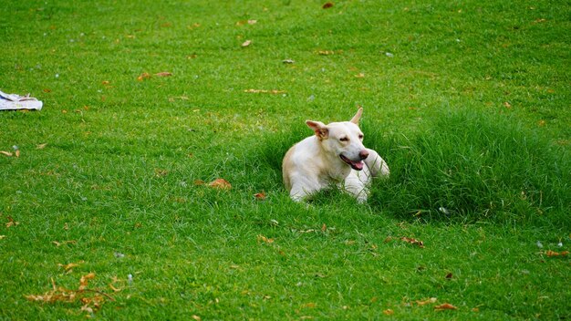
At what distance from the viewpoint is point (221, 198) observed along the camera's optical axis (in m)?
14.3

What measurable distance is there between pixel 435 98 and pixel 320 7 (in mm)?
10946

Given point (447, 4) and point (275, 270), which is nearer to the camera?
point (275, 270)

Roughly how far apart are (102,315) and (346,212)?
4367mm

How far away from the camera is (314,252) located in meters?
12.2

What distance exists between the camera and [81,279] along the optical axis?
422 inches

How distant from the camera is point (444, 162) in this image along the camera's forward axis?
1422 cm

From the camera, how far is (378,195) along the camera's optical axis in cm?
1448

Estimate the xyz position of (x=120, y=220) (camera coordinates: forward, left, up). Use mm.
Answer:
(13383, 1583, -575)

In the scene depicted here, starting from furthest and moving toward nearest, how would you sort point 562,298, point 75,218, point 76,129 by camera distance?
point 76,129, point 75,218, point 562,298

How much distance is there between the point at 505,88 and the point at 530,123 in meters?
3.60

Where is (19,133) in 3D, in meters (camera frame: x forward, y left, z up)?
(19.27, 3.68, 0.37)

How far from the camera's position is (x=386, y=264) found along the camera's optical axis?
11.7 meters

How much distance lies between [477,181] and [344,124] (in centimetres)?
170

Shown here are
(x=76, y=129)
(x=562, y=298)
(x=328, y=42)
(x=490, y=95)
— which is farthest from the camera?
(x=328, y=42)

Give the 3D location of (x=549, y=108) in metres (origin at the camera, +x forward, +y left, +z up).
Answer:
(22.30, -4.23, 0.83)

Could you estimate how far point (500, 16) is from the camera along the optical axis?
95.8 feet

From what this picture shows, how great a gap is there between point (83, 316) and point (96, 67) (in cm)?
1760

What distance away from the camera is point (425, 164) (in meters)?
14.4

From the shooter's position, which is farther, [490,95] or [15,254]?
[490,95]

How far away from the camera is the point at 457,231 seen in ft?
42.9

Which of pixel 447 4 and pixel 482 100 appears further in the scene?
pixel 447 4

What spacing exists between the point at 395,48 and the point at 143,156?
11562mm
